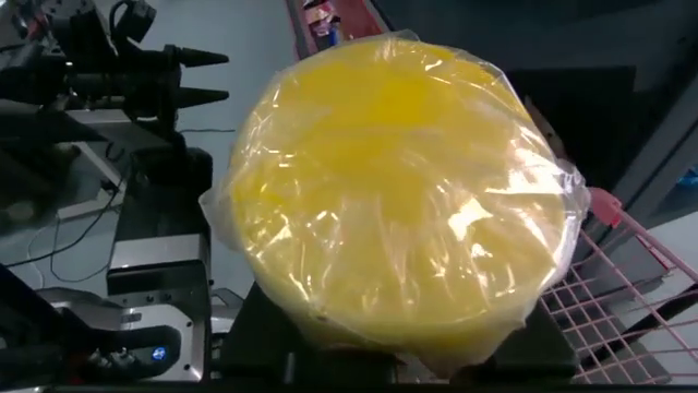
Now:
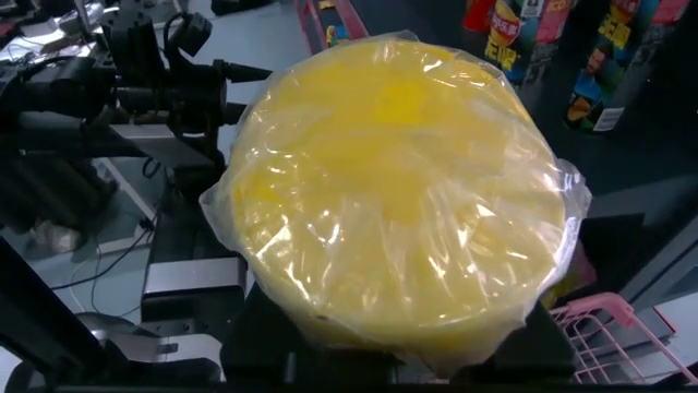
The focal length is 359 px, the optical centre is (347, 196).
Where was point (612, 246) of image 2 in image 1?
[596, 140]
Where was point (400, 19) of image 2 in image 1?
out of view
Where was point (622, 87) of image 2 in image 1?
out of view
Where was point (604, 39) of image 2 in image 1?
out of view
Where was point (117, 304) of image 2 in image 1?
[77, 269]
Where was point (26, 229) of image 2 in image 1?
out of view
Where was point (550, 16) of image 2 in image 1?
out of view
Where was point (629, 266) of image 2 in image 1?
[617, 162]
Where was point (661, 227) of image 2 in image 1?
[655, 97]
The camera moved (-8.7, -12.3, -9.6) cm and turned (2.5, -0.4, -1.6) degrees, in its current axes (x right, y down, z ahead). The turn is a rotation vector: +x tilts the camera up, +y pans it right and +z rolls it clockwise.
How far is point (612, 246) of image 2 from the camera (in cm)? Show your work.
In image 1: (596, 140)
Lens distortion: small
Without the rotation = (596, 140) rotated by (-2.5, 0.4, 1.6) degrees = (600, 163)
Shift in y = 163 - 246 = -83 px
Pixels from centre = 163 - 196 = -33 px
Depth = (focal length * move down - pixels from centre * move ahead) / shift = (359 * (-12.3) - (-33) * (-9.6)) / (-83) = (-4415.7 - 316.8) / (-83) = -4732.5 / (-83) = 57.0 cm
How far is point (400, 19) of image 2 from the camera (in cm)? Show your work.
In image 1: out of view, so can't triangulate
Estimated depth ≈ 72.3 cm
